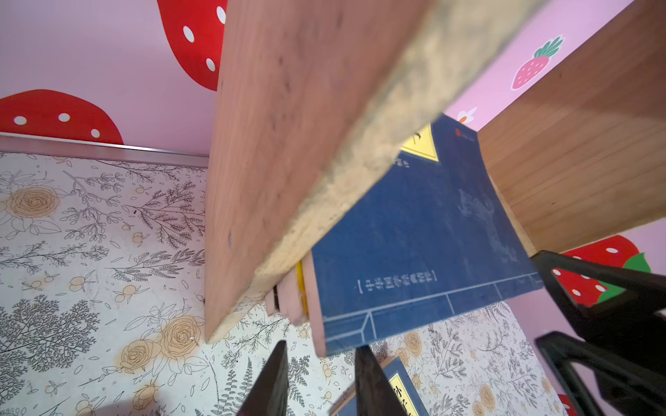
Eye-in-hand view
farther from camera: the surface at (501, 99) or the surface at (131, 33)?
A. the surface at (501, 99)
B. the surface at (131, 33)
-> A
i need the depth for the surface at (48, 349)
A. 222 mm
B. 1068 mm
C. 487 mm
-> A
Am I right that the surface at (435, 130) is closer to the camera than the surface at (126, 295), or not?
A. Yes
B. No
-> A
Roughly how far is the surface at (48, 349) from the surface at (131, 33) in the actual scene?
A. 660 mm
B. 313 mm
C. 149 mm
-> B
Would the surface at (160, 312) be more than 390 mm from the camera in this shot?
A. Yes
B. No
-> B
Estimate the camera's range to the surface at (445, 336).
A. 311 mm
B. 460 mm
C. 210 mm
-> B
